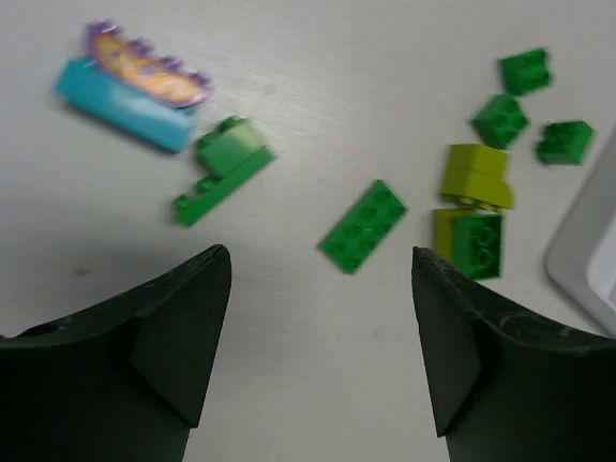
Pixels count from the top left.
If the camera rolled a half turn around its lens axis, which side of the image would the teal lego @ (x=84, y=86) be on, right or left?
Right.

Would nudging the teal lego @ (x=84, y=86) a little to the left in the camera's view make the gap between the teal lego @ (x=84, y=86) and the gripper larger or smaller?
Larger.

